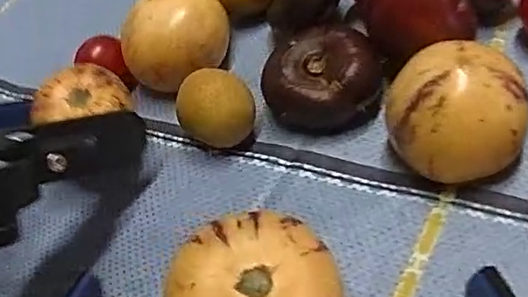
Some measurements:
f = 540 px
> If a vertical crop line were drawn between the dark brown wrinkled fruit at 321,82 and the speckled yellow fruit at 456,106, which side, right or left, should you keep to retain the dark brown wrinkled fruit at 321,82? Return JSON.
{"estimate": "left"}
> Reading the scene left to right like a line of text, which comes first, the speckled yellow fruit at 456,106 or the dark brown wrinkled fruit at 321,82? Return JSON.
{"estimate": "the dark brown wrinkled fruit"}
